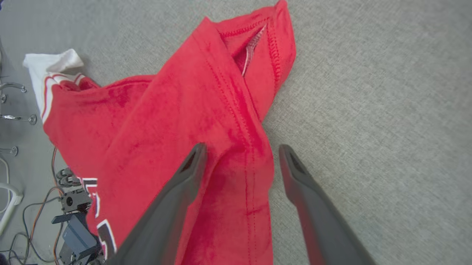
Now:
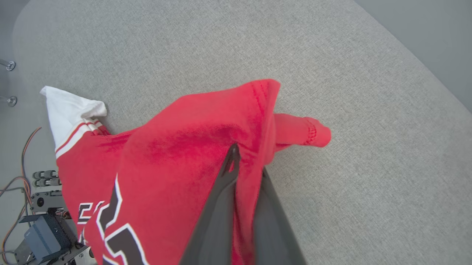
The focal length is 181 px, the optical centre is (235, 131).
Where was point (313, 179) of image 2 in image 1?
[364, 58]
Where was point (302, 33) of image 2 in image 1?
out of view
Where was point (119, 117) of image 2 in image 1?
[100, 63]
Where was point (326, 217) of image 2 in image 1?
[395, 106]
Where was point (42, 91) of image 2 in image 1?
[24, 63]
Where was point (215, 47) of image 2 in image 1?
out of view
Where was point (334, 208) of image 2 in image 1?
[405, 90]
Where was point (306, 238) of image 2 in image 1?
[370, 142]
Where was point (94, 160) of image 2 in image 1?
[75, 107]
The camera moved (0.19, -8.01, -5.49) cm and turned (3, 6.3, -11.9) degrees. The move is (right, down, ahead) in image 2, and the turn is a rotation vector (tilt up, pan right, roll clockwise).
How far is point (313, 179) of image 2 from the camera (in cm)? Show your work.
In image 1: (364, 58)
Lens distortion: small
Corrected for the turn = (364, 58) rotated by (-3, -6.3, 11.9) degrees = (345, 97)
Shift in y = 97 - 179 = -82 px
Pixels from centre = 97 - 131 = -34 px
Depth = (focal length · move down - pixels from centre · move ahead) / shift = (181 · (-8.01) - (-34) · (-5.49)) / (-82) = (-1449.81 - 186.66) / (-82) = -1636.47 / (-82) = 20.0 cm
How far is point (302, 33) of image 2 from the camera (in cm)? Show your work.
In image 1: out of view, so can't triangulate
Depth ≈ 23.0 cm
